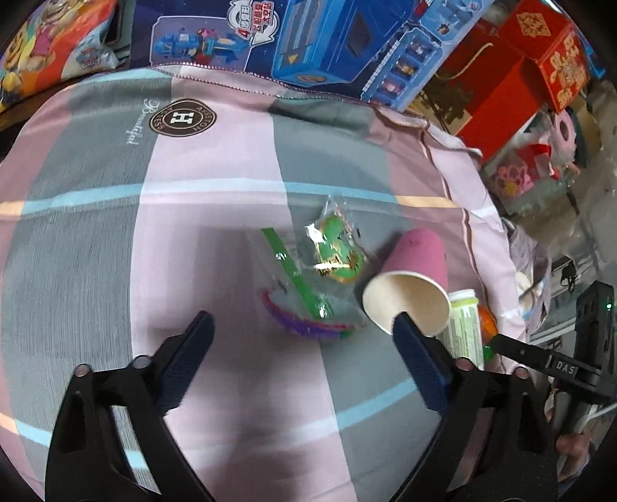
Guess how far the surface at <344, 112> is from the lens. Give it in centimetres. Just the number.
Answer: 28.1
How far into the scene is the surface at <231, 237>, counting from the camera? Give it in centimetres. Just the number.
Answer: 17.9
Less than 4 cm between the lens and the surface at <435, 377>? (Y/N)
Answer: N
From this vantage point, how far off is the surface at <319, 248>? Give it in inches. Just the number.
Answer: 6.4
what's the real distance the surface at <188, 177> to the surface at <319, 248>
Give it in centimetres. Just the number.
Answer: 13.3
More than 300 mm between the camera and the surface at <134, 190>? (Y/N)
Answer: N
